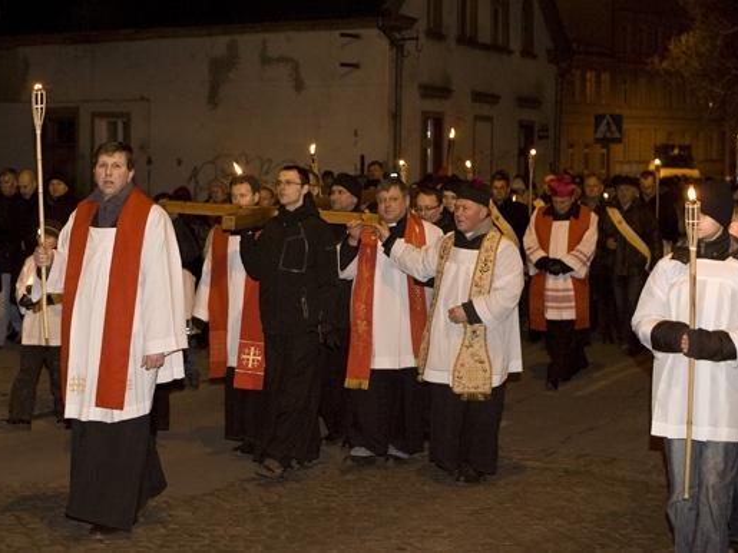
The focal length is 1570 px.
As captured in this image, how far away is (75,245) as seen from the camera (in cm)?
838

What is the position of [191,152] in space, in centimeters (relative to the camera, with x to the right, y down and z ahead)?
(-320, -223, 2814)

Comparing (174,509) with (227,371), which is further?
(227,371)

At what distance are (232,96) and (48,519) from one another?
19655mm

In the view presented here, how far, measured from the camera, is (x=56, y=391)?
1184 centimetres

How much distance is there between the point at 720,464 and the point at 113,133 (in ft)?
77.6

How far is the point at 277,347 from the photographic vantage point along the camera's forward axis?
10.0 meters

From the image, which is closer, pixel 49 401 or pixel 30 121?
pixel 49 401

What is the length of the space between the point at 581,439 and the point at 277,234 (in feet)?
9.92

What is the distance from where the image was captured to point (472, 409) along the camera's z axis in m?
10.0

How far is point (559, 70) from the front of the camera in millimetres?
34625

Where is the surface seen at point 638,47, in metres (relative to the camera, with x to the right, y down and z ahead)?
(8.26, -7.01, 48.27)

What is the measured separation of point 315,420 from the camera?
10.0m

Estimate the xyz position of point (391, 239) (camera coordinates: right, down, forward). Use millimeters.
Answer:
(150, -240, 10294)

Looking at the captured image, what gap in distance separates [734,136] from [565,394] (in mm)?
37940

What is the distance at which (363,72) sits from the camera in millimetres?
26300

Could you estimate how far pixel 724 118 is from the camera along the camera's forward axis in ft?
135

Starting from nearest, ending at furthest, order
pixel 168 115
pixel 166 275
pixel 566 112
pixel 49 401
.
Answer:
pixel 166 275
pixel 49 401
pixel 168 115
pixel 566 112

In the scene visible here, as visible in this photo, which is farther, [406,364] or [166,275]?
[406,364]

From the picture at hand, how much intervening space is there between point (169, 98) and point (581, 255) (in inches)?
586

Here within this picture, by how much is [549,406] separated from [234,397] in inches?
132

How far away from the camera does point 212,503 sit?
29.6 feet

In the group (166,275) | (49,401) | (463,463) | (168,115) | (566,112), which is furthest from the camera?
(566,112)
